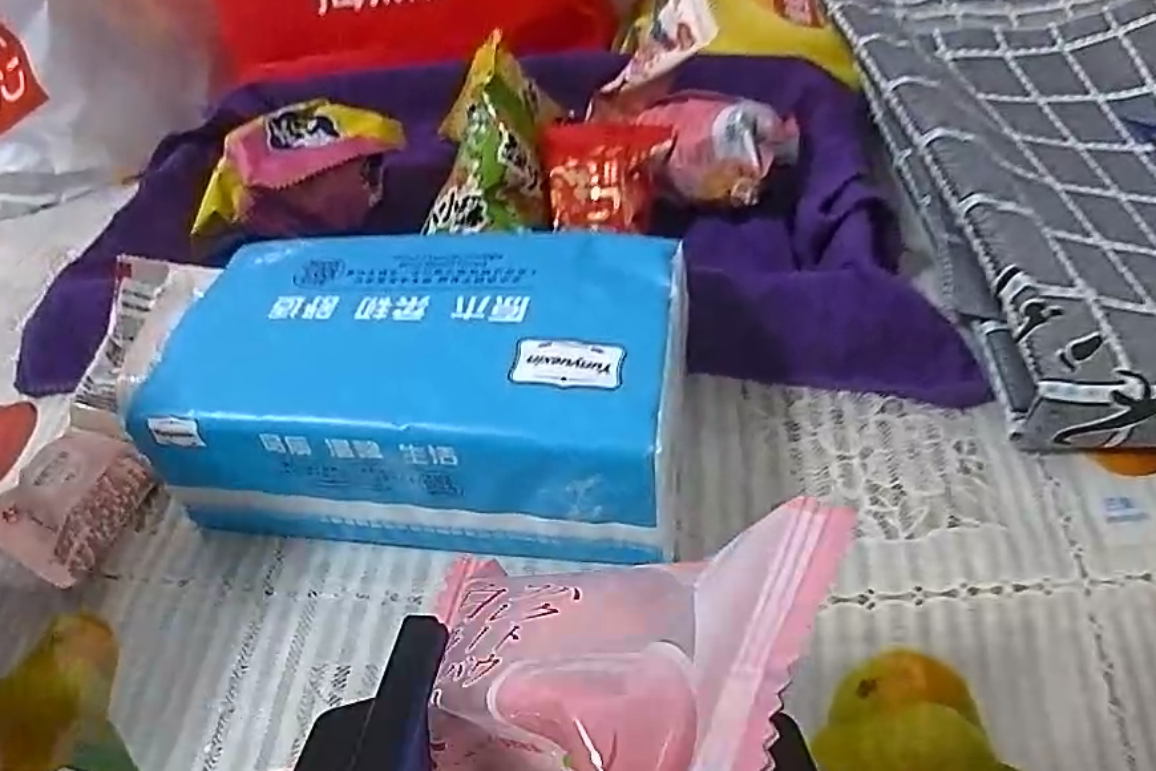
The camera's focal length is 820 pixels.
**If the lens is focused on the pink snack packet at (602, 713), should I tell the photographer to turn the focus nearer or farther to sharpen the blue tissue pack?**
farther

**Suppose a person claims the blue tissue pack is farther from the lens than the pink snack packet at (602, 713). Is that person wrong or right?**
right

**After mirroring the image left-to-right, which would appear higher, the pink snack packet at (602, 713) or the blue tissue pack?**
the blue tissue pack

